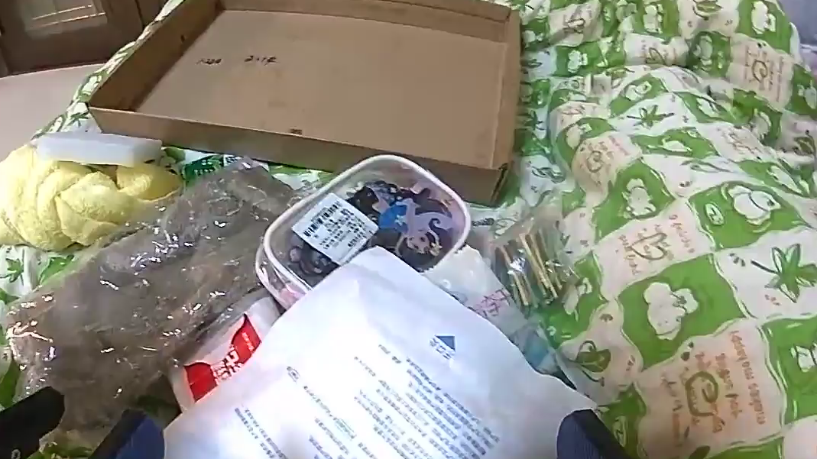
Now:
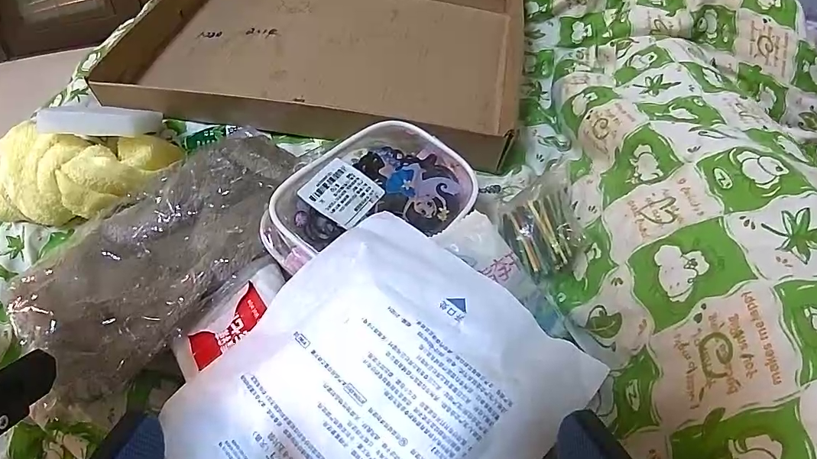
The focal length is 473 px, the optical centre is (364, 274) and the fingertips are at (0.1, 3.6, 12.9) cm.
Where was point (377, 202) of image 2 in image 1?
[371, 238]
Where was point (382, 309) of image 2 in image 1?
[373, 346]
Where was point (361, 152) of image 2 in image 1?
[355, 186]
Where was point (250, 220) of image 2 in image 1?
[245, 253]
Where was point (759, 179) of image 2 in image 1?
[750, 214]
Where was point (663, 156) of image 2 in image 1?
[655, 190]
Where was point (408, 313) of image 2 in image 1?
[398, 350]
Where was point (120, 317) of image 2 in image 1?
[118, 346]
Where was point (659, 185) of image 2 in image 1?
[651, 221]
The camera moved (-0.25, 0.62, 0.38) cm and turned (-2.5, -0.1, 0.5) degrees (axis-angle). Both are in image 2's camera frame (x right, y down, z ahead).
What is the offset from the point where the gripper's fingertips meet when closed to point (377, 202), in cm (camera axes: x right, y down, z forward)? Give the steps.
Same point in image 1: (371, 238)
Lens distortion: small
Without the rotation = (371, 238) rotated by (2.5, 0.1, -0.5) degrees = (371, 217)
Disparity in y = 217 - 202 = 15 px
Pixels from centre = 217 - 274 = -57 px
Depth = (focal length * move down - pixels from centre * move ahead) / disparity = (473 * 0.62 - (-57) * 0.38) / 15 = (293.26 - (-21.66)) / 15 = 314.92 / 15 = 21.0 cm
Right of the camera = (x - centre x) * depth / focal length = (377 - 364) * 21.0 / 473 = 0.6 cm
Down from the camera = (y - centre y) * depth / focal length = (202 - 274) * 21.0 / 473 = -3.2 cm
Offset = (right, down, depth) - fingertips = (0.6, -3.2, 21.0) - (0.1, 3.6, 12.9) = (0.5, -6.8, 8.1) cm
Between the fingers? no
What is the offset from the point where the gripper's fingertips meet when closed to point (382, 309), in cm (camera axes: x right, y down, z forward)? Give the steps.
Same point in image 1: (373, 346)
Lens distortion: small
Without the rotation = (373, 346) rotated by (2.5, 0.1, -0.5) degrees = (374, 325)
Disparity in y = 325 - 309 = 16 px
Pixels from centre = 325 - 274 = 51 px
Depth = (focal length * move down - pixels from centre * move ahead) / disparity = (473 * 0.62 - 51 * 0.38) / 16 = (293.26 - 19.38) / 16 = 273.88 / 16 = 17.1 cm
Right of the camera = (x - centre x) * depth / focal length = (382 - 364) * 17.1 / 473 = 0.7 cm
Down from the camera = (y - centre y) * depth / focal length = (309 - 274) * 17.1 / 473 = 1.3 cm
Offset = (right, down, depth) - fingertips = (0.7, 1.3, 17.1) - (0.1, 3.6, 12.9) = (0.6, -2.3, 4.2) cm
Between the fingers? no
